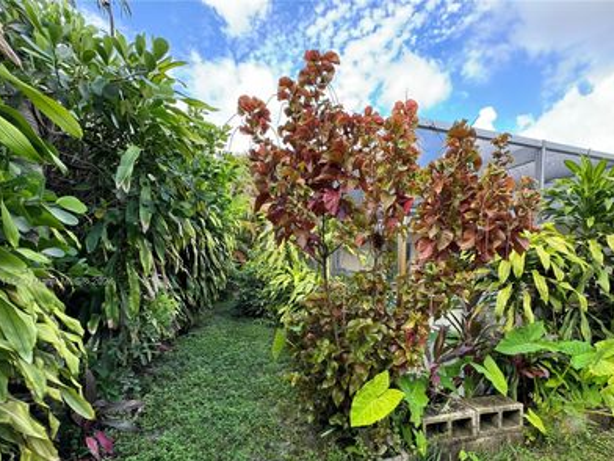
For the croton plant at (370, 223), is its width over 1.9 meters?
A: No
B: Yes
A
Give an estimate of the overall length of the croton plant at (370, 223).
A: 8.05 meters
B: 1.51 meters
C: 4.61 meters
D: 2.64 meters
B
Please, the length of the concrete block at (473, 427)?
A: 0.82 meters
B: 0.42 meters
B
